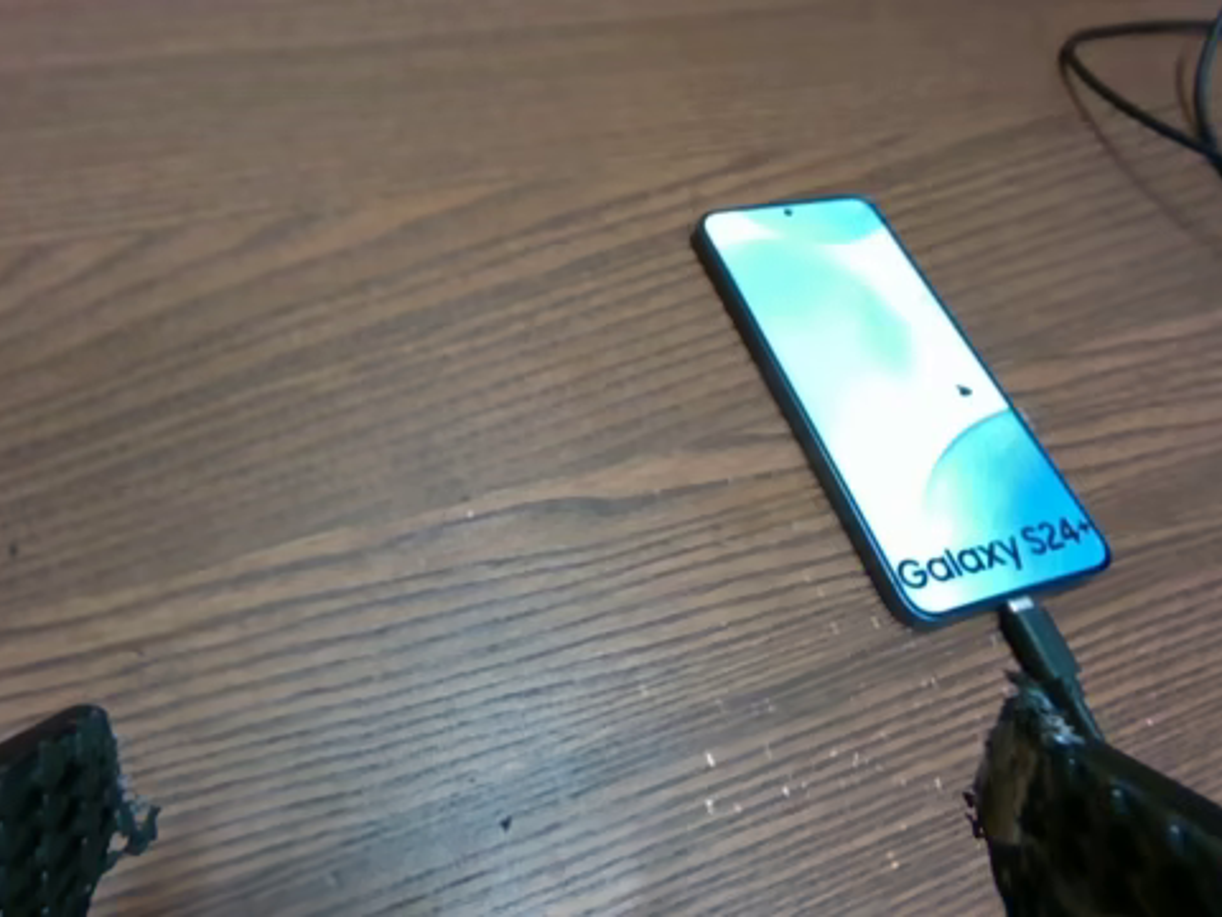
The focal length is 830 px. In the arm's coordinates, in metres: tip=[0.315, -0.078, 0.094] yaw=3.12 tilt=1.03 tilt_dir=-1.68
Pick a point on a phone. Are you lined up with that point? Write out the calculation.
Phone: at (973, 533)
Where the gripper would land if it went straight down: (451, 865)
Offset right in the image: about 0.146 m
Offset up in the image: about 0.090 m
Image right, in the arm's axes = (cos(yaw), sin(yaw)) = (cos(3.12), sin(3.12)) = (-1.000, 0.022)
Image up, in the arm's axes = (-sin(yaw), cos(yaw)) = (-0.022, -1.000)
Move = offset right * image right + offset up * image up = 0.146 * (-1.000, 0.022) + 0.090 * (-0.022, -1.000) = (-0.148, -0.087) m
Target = tip + move = (0.315, -0.078) + (-0.148, -0.087) = (0.167, -0.165) m
Distance to move = sqrt((-0.148)^2 + (-0.087)^2) = 0.172 m
Lined up (within 0.02 m)? 0.172 >= 0.02, so no
